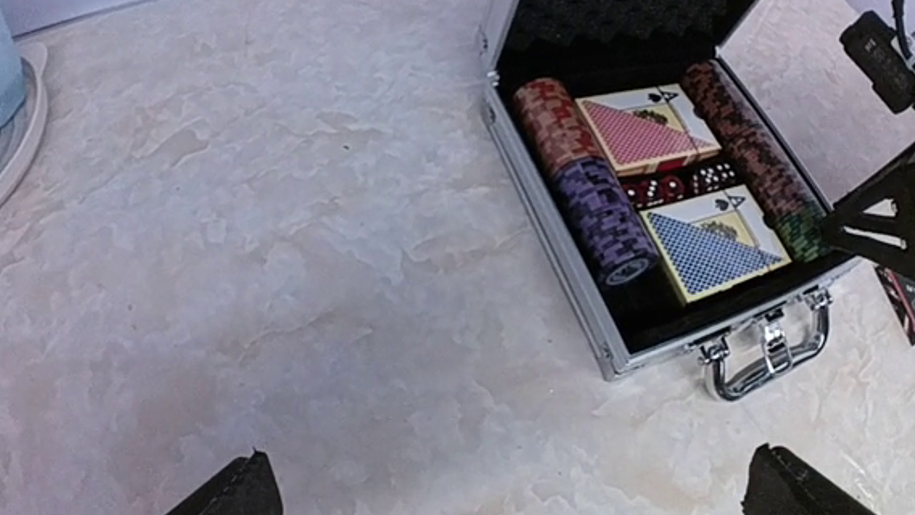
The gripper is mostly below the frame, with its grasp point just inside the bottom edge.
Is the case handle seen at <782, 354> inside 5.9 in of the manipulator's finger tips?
No.
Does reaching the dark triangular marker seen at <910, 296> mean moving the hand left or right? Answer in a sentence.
The dark triangular marker seen at <910, 296> lies to the gripper's right.
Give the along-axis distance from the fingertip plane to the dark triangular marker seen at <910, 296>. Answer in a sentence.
Looking down the gripper's axis, the fingertips are behind the dark triangular marker seen at <910, 296> by 226 mm.
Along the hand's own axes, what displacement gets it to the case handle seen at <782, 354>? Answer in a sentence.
Using the gripper's own axes, the move from the fingertips to the case handle seen at <782, 354> is 168 mm right, 127 mm down and 176 mm forward.
